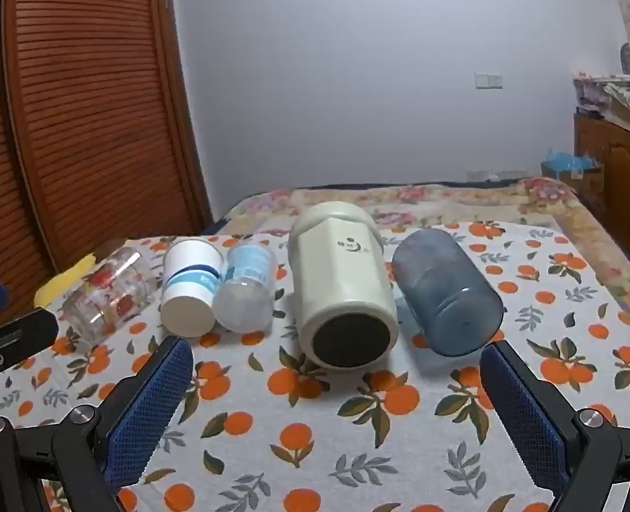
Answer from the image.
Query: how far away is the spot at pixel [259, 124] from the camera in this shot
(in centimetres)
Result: 222.1
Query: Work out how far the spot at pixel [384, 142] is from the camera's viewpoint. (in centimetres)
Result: 210.0
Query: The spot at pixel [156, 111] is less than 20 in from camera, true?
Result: No
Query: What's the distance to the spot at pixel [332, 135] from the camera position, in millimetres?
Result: 2156
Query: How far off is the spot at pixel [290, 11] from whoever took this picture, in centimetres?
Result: 181.4
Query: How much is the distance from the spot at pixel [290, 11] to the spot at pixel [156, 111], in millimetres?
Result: 1233
